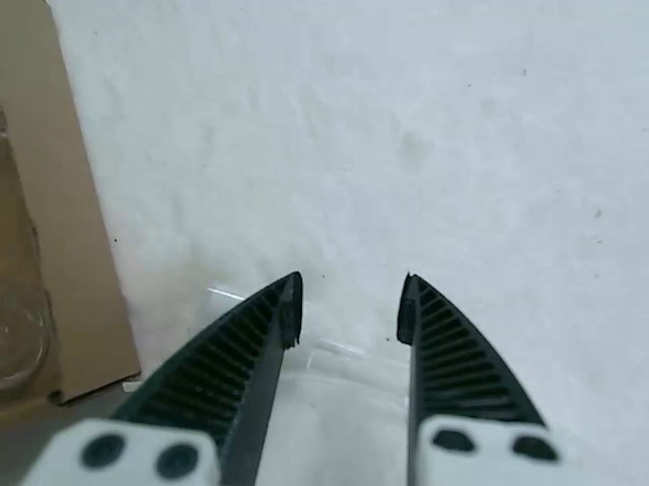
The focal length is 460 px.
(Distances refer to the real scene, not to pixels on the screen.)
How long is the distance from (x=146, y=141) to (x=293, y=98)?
64 millimetres

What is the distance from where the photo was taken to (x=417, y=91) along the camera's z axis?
192 mm

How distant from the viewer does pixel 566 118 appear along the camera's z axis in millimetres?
189

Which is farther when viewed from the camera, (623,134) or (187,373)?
(623,134)

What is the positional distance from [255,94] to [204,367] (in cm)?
13.2

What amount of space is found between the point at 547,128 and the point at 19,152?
0.631ft

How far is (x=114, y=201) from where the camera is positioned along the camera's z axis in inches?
7.37

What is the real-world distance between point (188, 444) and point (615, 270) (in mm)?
170

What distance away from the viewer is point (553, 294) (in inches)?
6.97

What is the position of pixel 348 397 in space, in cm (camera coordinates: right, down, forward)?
(0.6, 5.8, 17.2)

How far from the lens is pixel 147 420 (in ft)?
0.27

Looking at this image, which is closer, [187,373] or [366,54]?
[187,373]

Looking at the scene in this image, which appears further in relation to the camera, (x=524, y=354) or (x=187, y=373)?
(x=524, y=354)

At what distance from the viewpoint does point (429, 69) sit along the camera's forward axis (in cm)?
19.4

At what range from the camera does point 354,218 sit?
0.18 m

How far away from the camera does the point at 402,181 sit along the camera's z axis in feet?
0.61

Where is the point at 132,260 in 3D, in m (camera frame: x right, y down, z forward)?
(-0.080, 0.007, 0.183)

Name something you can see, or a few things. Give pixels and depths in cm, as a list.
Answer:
- box [71,233]: 15.8 cm
